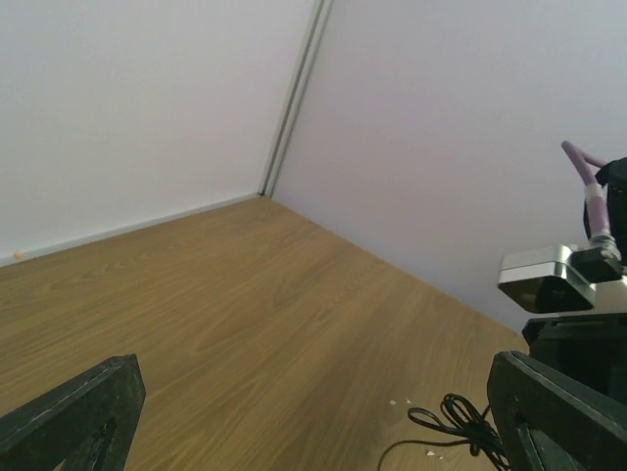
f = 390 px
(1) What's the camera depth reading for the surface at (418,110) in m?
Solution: Approximately 0.723 m
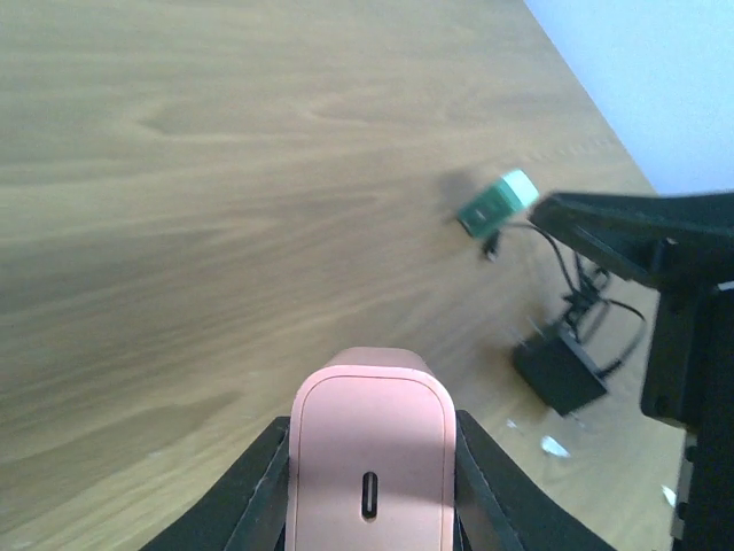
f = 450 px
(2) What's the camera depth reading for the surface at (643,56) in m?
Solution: Approximately 0.570 m
